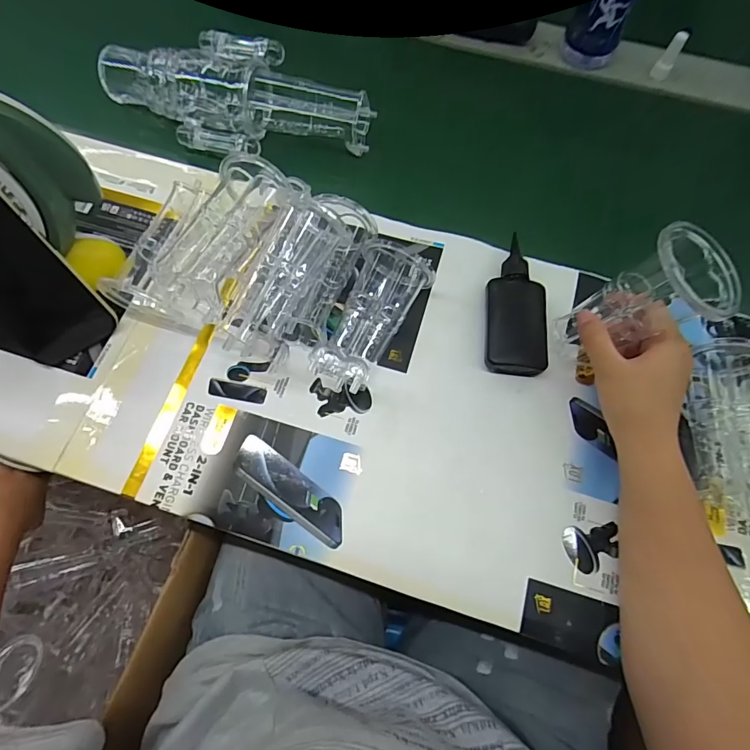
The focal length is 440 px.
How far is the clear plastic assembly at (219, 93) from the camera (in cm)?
48.4
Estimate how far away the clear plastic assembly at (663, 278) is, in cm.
34.5
